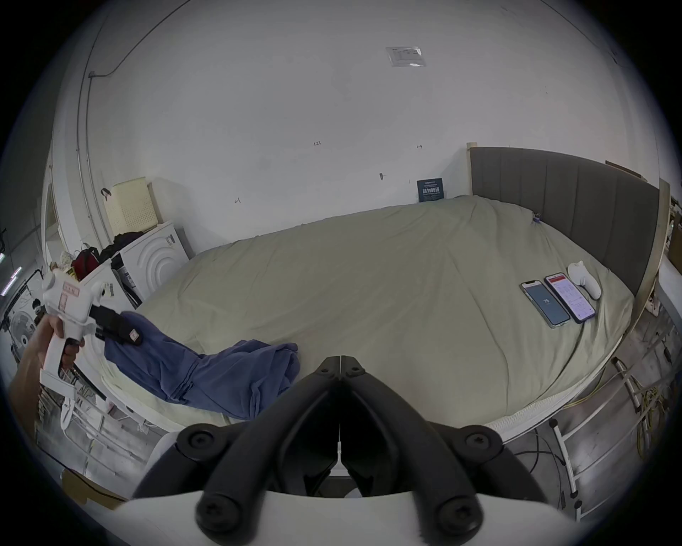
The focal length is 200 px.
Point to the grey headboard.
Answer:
(560, 199)

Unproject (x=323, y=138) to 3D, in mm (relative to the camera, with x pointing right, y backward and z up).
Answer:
(-106, -1026, 798)

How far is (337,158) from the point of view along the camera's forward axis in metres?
1.083

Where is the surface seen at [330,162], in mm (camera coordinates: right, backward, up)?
(-64, -1098, 666)

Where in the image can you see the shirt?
(221, 376)

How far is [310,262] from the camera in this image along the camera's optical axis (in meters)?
0.675

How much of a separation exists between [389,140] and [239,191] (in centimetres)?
102.7

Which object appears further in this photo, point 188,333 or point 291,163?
point 291,163

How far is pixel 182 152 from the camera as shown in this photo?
1.017 meters

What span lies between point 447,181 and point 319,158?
32.31 inches

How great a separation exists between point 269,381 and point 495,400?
33.1 cm

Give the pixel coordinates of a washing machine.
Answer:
[155,258]

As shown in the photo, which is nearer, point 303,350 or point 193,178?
point 303,350

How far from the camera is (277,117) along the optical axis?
0.951 meters

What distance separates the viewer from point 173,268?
3.795 feet

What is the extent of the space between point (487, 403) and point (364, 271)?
0.427 meters

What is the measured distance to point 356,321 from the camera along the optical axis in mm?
400

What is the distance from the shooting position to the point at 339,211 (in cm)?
125.1

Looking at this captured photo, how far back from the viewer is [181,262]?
4.087 feet
